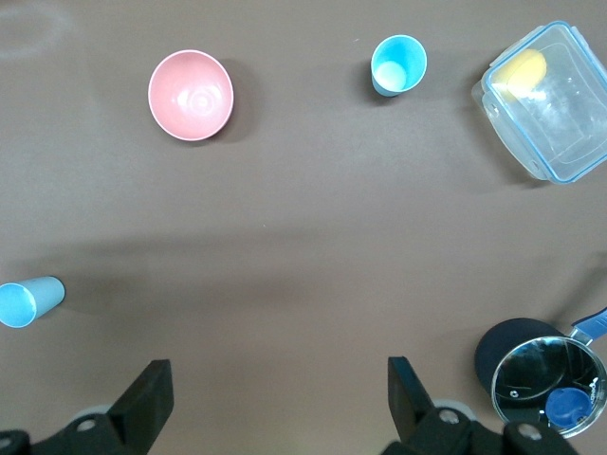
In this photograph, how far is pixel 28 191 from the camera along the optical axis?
65.4 centimetres

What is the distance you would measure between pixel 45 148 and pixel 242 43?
393 millimetres

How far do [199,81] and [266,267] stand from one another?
0.329 meters

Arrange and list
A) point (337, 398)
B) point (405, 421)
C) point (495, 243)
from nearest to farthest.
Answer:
point (405, 421), point (495, 243), point (337, 398)

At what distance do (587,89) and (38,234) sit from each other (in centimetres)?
92.6

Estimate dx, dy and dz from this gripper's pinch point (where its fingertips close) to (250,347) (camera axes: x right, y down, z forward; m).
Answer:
(-0.089, 0.157, 0.505)

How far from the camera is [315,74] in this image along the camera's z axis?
592 mm

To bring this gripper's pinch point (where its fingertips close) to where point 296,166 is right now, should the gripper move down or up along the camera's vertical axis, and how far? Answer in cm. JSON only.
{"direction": "up", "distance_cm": 16.5}

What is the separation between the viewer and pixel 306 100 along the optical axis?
599 millimetres

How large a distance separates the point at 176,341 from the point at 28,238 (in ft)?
1.086

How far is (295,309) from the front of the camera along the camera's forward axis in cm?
65.3

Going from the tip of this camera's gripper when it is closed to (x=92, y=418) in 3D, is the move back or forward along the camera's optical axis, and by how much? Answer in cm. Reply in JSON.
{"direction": "back", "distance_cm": 5.6}

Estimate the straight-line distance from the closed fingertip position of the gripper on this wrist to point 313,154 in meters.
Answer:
0.484

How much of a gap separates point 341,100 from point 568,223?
42.4 centimetres

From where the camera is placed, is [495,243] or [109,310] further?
[109,310]

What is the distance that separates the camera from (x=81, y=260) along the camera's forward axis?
66.7cm

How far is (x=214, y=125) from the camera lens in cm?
59.2

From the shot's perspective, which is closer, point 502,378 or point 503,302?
point 502,378

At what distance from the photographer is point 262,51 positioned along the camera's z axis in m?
0.592

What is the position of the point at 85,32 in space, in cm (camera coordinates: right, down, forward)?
(-36.7, -32.8, 60.6)

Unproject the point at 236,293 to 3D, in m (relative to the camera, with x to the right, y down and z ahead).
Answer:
(-0.123, 0.115, 0.656)

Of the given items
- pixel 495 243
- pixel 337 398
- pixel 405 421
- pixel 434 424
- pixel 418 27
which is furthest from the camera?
pixel 337 398

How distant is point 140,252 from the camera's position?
0.657 m

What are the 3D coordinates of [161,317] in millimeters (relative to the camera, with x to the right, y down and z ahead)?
(-265, 162, 673)

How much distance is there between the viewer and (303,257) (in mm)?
637

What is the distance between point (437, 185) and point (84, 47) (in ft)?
2.075

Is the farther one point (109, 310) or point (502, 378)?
point (109, 310)
